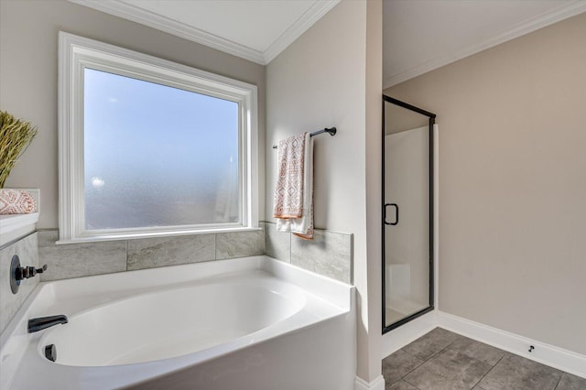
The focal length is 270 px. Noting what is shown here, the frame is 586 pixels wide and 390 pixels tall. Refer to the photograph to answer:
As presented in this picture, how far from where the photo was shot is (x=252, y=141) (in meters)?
2.45

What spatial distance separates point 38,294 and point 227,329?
1.15 metres

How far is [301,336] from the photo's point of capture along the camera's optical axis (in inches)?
52.9

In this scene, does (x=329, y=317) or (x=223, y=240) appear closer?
(x=329, y=317)

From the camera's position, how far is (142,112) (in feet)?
6.79

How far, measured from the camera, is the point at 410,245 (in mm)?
2529

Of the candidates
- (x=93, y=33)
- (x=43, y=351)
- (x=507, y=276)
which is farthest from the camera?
(x=507, y=276)

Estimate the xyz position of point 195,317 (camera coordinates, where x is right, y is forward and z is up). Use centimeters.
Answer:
(-71, 196, -89)

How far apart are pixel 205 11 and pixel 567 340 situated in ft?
11.2

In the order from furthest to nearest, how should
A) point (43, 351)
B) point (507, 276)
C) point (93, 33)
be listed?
1. point (507, 276)
2. point (93, 33)
3. point (43, 351)

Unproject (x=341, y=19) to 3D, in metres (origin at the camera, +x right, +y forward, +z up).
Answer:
(0.31, 1.71, 1.12)

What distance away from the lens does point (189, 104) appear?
2.29 m

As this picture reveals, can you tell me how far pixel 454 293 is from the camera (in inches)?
96.6

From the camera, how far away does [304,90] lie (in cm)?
202

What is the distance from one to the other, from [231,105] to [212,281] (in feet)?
5.13

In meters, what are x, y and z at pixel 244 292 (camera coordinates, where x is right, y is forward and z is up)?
(-0.37, 2.07, -0.76)

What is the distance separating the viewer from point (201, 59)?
2193 millimetres

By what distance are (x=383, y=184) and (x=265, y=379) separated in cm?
127

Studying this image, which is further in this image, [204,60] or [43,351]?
[204,60]

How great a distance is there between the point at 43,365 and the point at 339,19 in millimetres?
2287

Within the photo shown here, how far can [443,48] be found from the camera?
2359 millimetres

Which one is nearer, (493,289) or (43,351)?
(43,351)

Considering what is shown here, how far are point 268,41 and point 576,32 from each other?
2197mm
